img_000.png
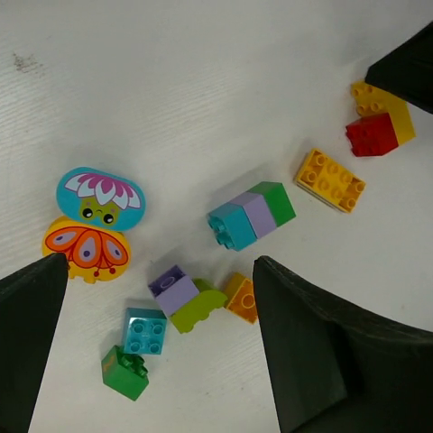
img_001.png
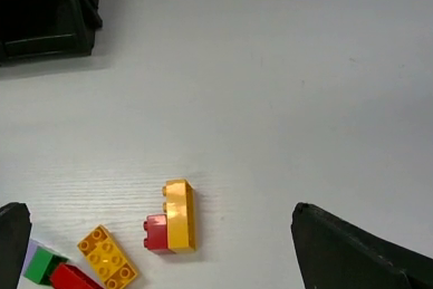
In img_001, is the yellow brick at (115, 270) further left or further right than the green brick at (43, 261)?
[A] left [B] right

B

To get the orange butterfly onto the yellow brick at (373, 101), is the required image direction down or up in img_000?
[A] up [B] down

A

